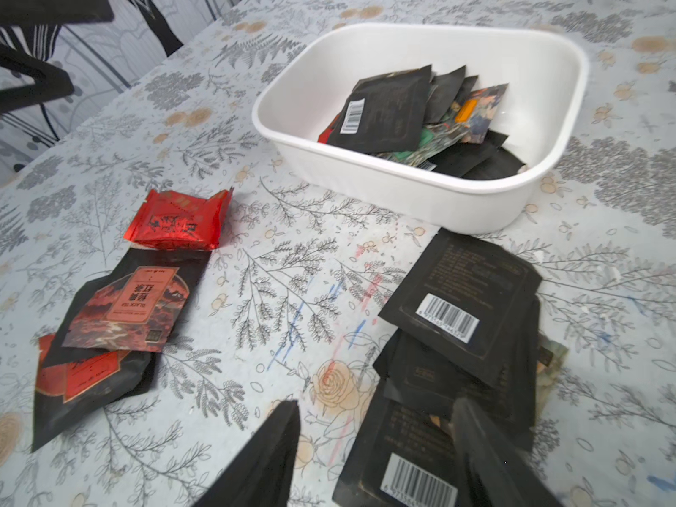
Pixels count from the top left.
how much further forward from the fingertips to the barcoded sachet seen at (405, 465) Around 1 in
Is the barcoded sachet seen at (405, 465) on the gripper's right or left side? Right
